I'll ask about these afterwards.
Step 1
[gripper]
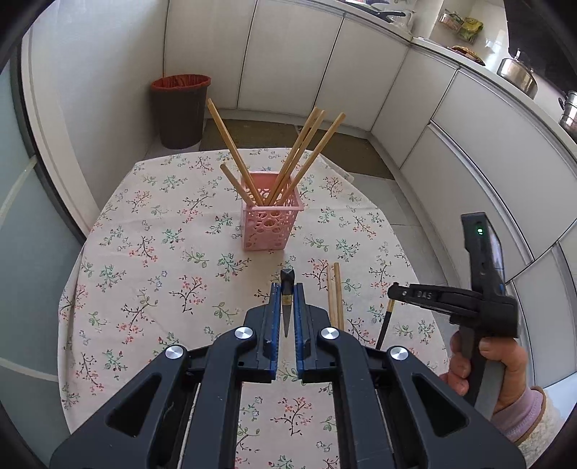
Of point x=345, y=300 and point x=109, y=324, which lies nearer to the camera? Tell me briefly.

point x=109, y=324

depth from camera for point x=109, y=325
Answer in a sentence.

I'd estimate 21.6 cm.

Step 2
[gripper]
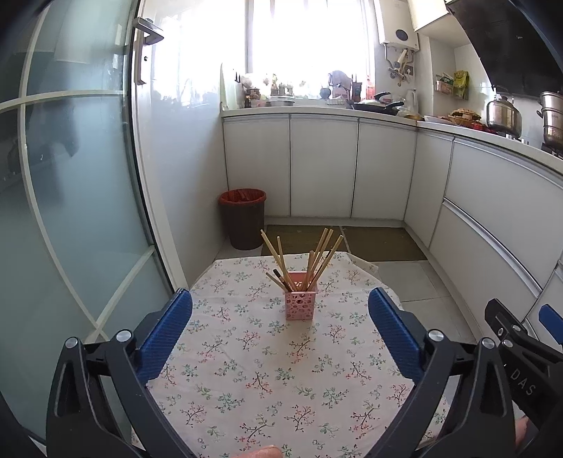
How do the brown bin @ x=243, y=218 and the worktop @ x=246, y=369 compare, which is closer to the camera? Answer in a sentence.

The closer one is the worktop.

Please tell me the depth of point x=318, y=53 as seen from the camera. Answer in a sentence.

That's 138.3 cm.

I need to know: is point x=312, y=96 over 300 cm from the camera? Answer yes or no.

no

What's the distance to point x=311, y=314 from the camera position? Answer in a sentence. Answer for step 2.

That's 49.8 cm.

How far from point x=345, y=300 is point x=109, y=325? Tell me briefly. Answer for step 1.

Close to 36.1 cm.

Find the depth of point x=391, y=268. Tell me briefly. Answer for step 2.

Approximately 105.8 cm.

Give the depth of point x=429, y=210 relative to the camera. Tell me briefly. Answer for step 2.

Depth: 102.9 cm.

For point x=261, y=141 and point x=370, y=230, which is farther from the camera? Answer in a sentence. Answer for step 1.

My answer is point x=261, y=141.

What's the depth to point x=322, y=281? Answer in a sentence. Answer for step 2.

Its depth is about 62.4 cm.

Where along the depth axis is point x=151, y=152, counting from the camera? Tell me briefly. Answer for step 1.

Approximately 81.1 cm.

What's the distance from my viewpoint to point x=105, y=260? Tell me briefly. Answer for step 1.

26.8 cm, roughly.

